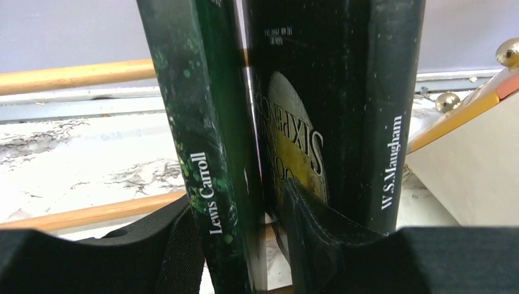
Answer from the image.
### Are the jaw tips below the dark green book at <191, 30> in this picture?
yes

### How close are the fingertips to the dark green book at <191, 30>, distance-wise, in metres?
~0.097 metres

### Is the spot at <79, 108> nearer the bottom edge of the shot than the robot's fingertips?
no

